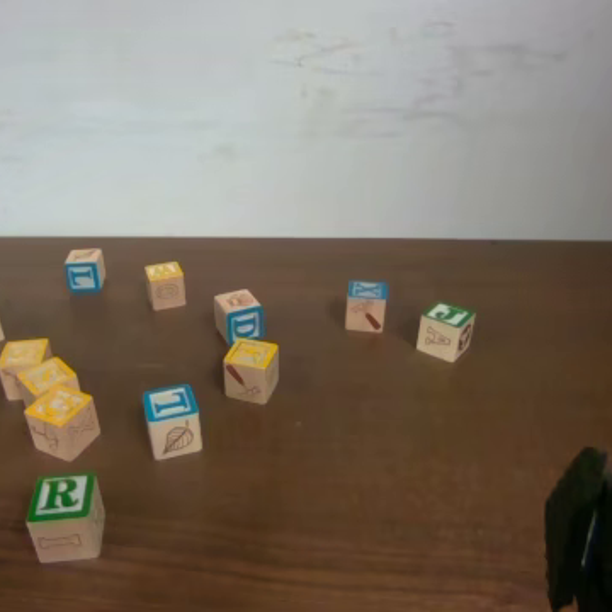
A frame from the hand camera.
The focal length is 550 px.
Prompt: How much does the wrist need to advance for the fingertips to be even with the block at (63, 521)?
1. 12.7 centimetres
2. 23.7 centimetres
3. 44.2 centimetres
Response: 1

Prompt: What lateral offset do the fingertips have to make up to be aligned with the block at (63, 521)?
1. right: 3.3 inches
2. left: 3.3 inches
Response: 2

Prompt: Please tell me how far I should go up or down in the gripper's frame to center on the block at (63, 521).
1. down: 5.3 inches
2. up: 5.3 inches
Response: 1

